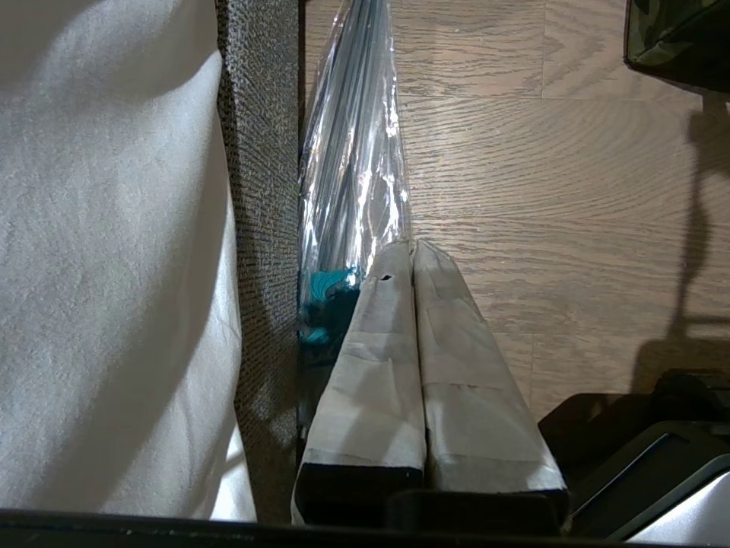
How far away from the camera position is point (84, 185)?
0.12m

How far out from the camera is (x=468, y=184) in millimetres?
547

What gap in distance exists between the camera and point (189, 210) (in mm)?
176

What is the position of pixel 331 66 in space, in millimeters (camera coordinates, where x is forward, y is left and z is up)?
(524, 36, 221)

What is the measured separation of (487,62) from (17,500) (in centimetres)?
56.1

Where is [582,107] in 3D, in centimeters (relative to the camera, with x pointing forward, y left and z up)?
(53.8, -23.9, 18.3)

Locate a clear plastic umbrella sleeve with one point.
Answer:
(352,152)

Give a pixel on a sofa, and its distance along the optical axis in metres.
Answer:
(261, 189), 0.292 metres

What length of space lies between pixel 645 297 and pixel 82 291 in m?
0.58

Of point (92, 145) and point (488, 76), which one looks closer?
point (92, 145)

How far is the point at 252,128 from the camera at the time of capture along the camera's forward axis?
273 millimetres

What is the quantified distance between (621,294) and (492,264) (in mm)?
150

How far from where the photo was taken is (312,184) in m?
0.50

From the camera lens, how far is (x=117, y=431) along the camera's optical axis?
0.434 feet

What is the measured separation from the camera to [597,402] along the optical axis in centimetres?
55.8

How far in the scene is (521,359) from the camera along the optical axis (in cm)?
55.6

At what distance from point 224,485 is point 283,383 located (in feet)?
0.49

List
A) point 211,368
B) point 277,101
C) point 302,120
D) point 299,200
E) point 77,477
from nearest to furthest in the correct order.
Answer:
point 77,477 < point 211,368 < point 277,101 < point 299,200 < point 302,120

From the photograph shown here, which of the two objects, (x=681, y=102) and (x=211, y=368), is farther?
(x=681, y=102)
